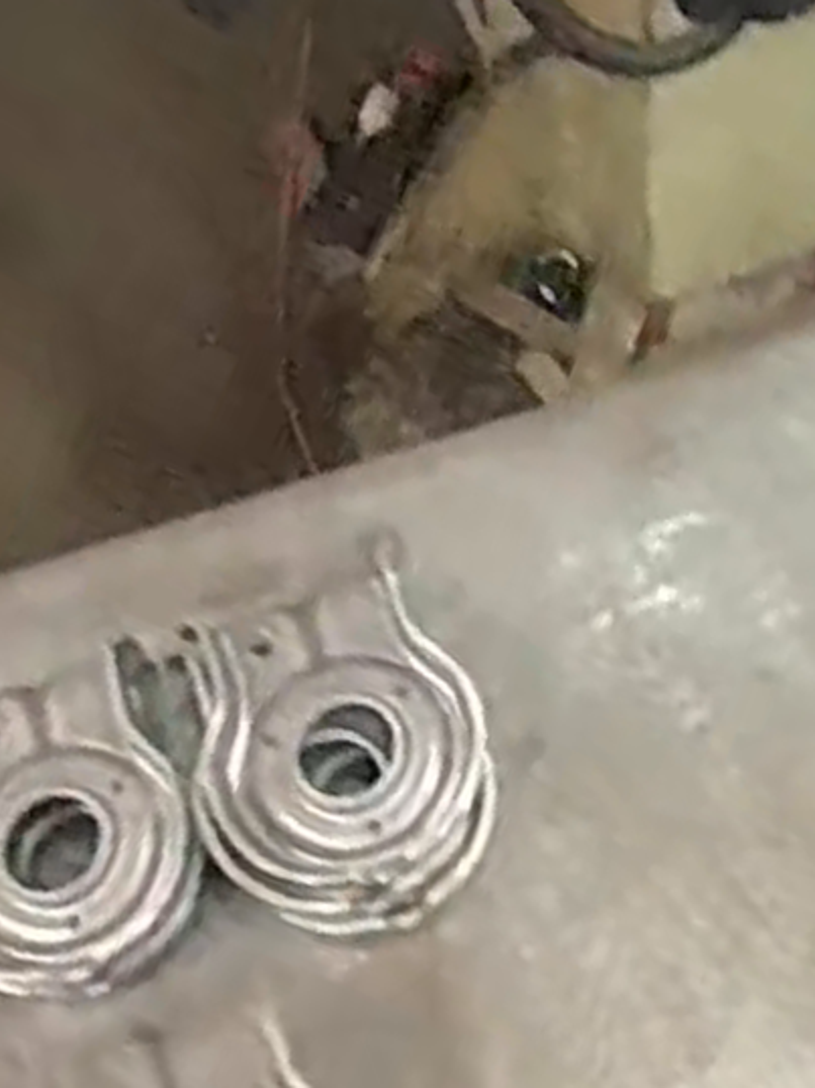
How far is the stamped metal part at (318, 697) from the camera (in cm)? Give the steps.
Opposite edges: (379, 540), (379, 935)
Actual span ≈ 15.7 cm
Span in the image = 935 - 540 = 395 px
Focal length ≈ 1590 px
Depth = focal length × actual span / span in the image = 1590 × 15.7 / 395 = 63.2 cm
